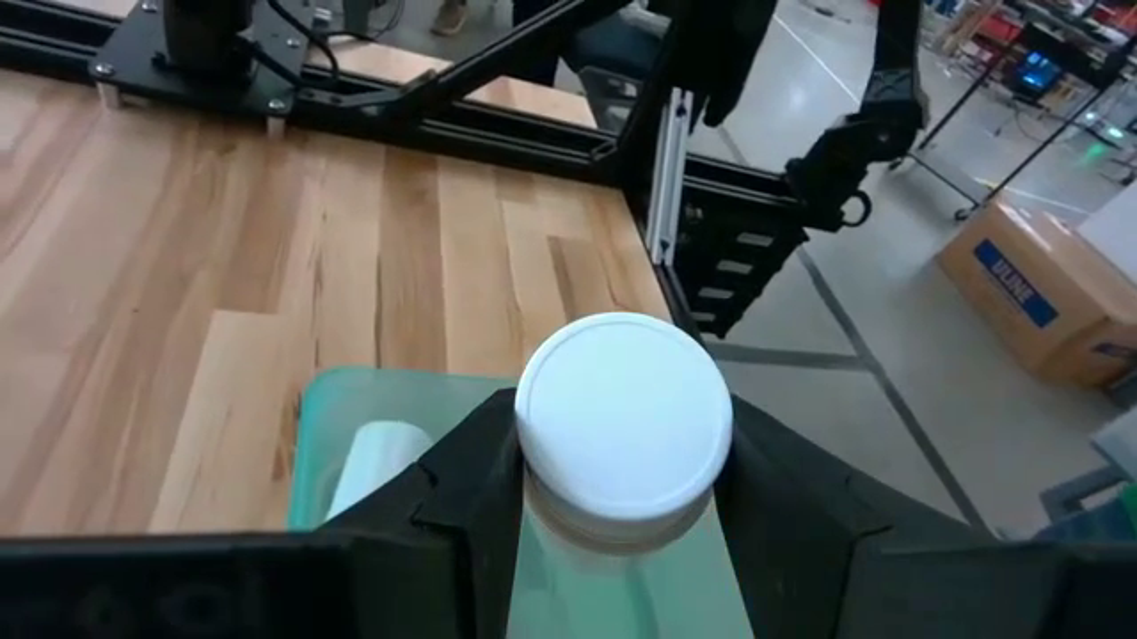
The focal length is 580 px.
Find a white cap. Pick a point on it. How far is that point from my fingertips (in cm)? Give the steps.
Where the fingertips would meet: pixel (625, 425), depth ≈ 11.0 cm
White cap: pixel (626, 419), depth ≈ 9.0 cm
Ahead = object depth − fingertip depth = 9.0 − 11.0 = -2.0 cm
Right of the fingertips ≈ -0.2 cm
Down from the fingertips ≈ -0.4 cm
Total distance = √(ahead² + right² + down²) = √((-2.0)² + (-0.2)² + (-0.4)²) = 2.0 cm
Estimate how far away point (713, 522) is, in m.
0.35
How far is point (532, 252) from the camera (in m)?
0.47
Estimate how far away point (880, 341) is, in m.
2.37
